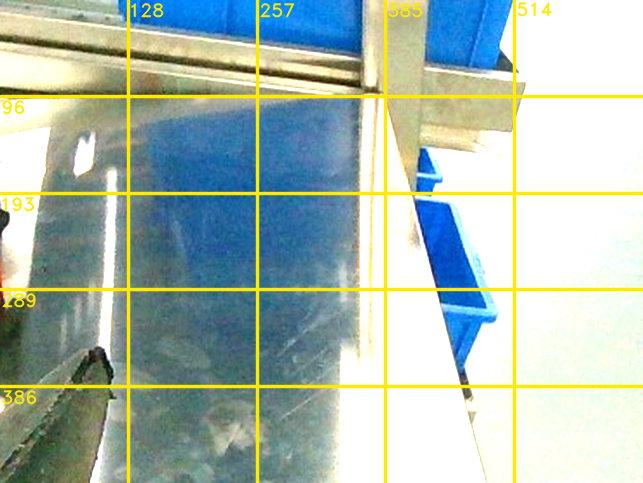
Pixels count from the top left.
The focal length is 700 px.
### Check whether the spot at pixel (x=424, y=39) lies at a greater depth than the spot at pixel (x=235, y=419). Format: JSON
{"value": true}

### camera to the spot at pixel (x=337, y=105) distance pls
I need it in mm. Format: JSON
{"value_mm": 738}

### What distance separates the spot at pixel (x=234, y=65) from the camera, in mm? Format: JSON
{"value_mm": 794}

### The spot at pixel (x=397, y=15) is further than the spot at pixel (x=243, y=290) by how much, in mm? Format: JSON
{"value_mm": 245}

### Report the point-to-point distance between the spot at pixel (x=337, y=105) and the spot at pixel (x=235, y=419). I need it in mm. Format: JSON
{"value_mm": 443}

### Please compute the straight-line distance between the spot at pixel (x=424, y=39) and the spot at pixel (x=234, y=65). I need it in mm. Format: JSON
{"value_mm": 221}

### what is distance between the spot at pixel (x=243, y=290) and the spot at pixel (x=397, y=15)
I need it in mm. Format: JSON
{"value_mm": 386}

